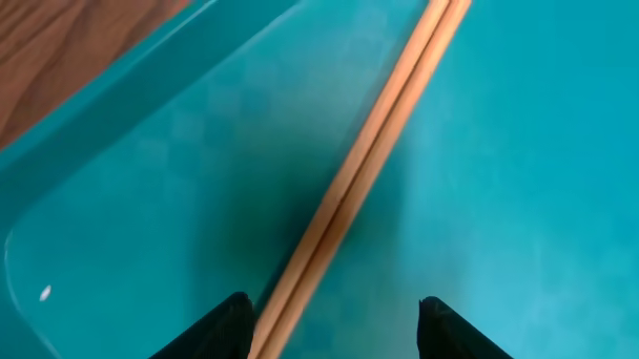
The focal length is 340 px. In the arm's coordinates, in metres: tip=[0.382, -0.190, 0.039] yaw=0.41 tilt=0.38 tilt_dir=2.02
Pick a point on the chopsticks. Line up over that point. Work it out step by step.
Chopsticks: pixel (362, 172)
Spot straight below the gripper: (337, 264)
Offset right in the image ≈ 0.010 m
Offset up in the image ≈ 0.037 m
Image right, in the arm's axes = (cos(yaw), sin(yaw)) = (cos(0.41), sin(0.41)) = (0.917, 0.399)
Image up, in the arm's axes = (-sin(yaw), cos(yaw)) = (-0.399, 0.917)
Move = offset right * image right + offset up * image up = 0.010 * (0.917, 0.399) + 0.037 * (-0.399, 0.917) = (-0.006, 0.038) m
New position = tip + move = (0.382, -0.190) + (-0.006, 0.038) = (0.376, -0.152) m
Length of the move = sqrt((-0.006)^2 + 0.038^2) = 0.038 m
Lined up before moving (within 0.02 m)? 0.038 >= 0.02, so no
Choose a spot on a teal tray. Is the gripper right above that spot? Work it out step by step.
Teal tray: pixel (526, 210)
Spot straight below the gripper: (337, 264)
Offset right in the image ≈ 0.075 m
Offset up in the image ≈ 0.023 m
Image right, in the arm's axes = (cos(yaw), sin(yaw)) = (cos(0.41), sin(0.41)) = (0.917, 0.399)
Image up, in the arm's axes = (-sin(yaw), cos(yaw)) = (-0.399, 0.917)
Move = offset right * image right + offset up * image up = 0.075 * (0.917, 0.399) + 0.023 * (-0.399, 0.917) = (0.060, 0.051) m
New position = tip + move = (0.382, -0.190) + (0.060, 0.051) = (0.442, -0.139) m
Length of the move = sqrt(0.060^2 + 0.051^2) = 0.079 m
Lined up (within 0.02 m)? 0.079 >= 0.02, so no
